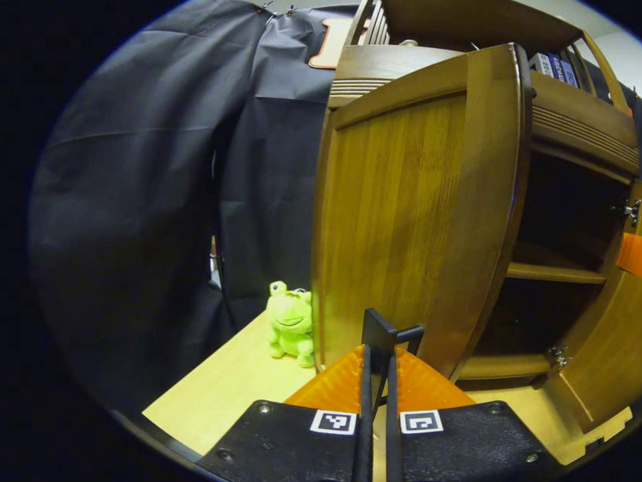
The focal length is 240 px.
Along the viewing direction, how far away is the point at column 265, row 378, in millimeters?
445

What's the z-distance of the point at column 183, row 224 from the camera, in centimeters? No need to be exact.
53

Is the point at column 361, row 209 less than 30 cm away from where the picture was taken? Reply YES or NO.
YES

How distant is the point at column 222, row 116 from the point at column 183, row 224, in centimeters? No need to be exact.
31

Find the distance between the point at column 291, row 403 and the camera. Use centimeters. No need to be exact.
8

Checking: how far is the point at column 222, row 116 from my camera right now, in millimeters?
500

